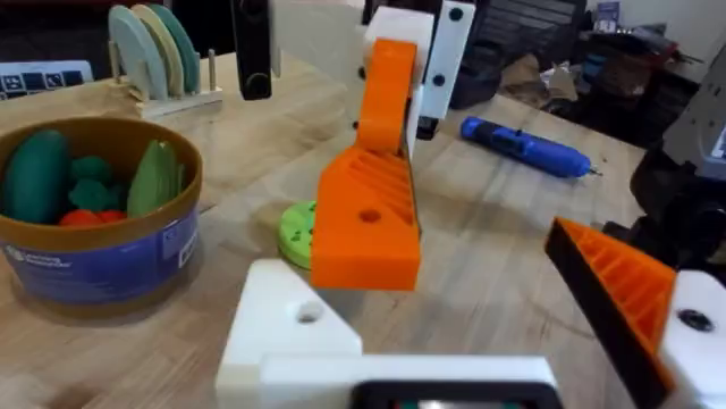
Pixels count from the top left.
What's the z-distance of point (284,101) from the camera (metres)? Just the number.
0.661
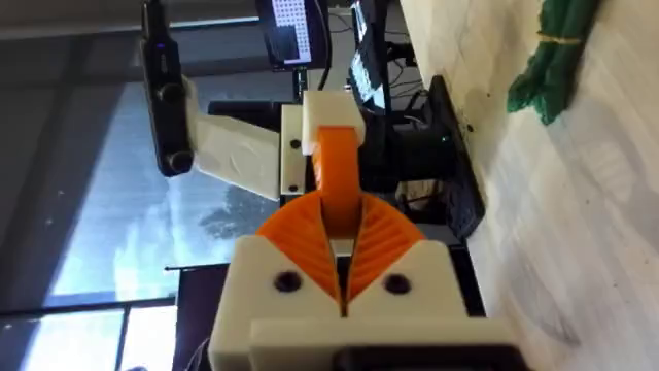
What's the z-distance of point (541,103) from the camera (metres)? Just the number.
0.243
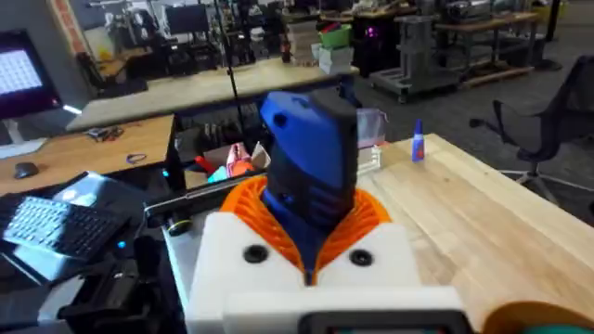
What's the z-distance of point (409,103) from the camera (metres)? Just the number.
3.701
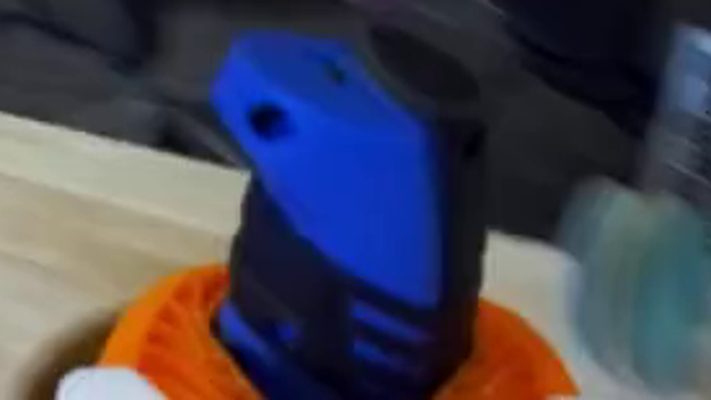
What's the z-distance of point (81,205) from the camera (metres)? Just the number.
0.850
